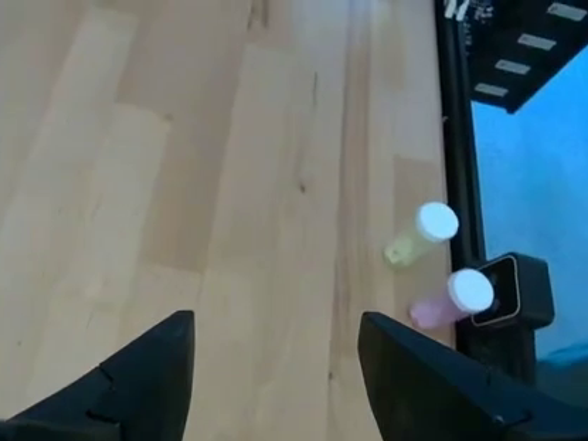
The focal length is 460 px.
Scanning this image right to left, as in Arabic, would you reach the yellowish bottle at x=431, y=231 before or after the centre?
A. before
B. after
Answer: A
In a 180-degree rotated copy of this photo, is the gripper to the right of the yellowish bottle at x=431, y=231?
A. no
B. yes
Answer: B
